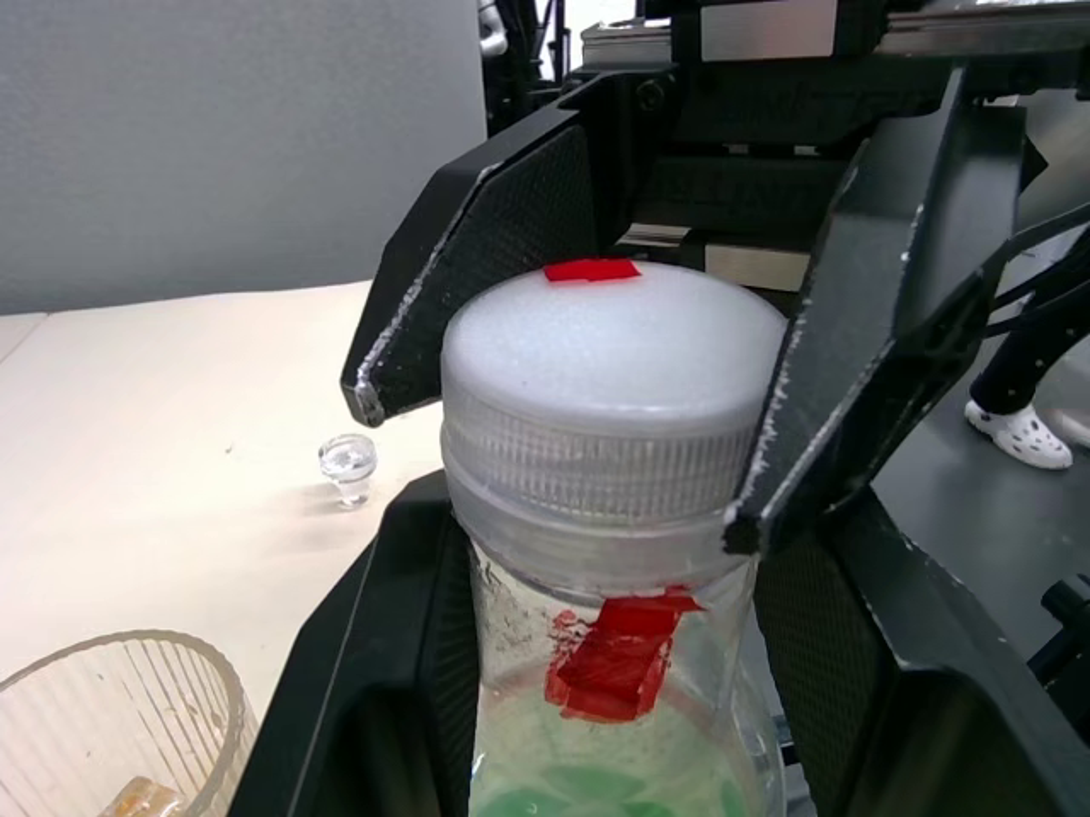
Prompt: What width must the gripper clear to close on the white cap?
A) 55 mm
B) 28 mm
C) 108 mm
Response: B)

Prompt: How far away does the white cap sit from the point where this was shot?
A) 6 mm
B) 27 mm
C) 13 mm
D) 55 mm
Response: D)

